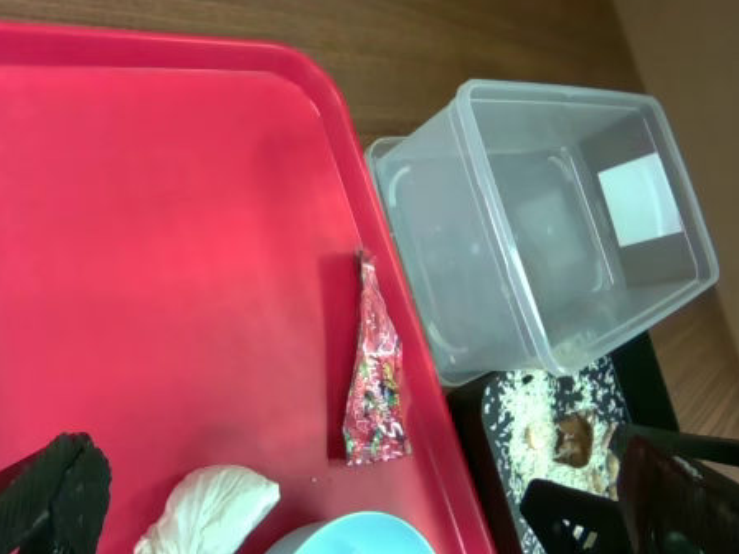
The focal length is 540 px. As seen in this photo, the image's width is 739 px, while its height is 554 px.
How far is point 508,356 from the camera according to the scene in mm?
324

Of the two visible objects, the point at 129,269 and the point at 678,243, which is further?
the point at 678,243

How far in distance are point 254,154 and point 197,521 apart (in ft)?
0.677

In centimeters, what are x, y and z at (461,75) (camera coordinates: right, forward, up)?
(8.4, 49.0, 18.6)

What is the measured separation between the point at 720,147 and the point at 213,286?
72.7cm

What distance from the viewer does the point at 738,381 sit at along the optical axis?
73.8 centimetres

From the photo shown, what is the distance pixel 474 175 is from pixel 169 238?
172 millimetres

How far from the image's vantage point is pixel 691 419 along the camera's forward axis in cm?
62.1

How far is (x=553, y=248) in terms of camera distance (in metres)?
0.512

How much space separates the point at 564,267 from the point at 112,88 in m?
0.412

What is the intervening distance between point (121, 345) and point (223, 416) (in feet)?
0.207

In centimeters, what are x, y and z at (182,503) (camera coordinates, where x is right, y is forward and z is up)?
(-8.1, 23.0, -9.8)

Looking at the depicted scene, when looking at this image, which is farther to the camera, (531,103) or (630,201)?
(630,201)

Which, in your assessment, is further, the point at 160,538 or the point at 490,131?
the point at 490,131

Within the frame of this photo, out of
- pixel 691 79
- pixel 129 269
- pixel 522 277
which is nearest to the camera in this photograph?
pixel 129 269

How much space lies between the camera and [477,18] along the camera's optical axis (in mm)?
530

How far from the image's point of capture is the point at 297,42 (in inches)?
14.72

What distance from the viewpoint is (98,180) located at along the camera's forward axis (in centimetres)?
26.6

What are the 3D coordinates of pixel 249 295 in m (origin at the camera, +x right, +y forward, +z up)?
(-0.068, 0.304, -0.011)

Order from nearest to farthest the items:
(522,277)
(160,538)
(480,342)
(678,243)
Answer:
(160,538) < (522,277) < (480,342) < (678,243)

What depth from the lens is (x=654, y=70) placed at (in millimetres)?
759

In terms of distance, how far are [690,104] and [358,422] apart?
692 millimetres

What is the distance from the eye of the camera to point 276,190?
0.332 metres
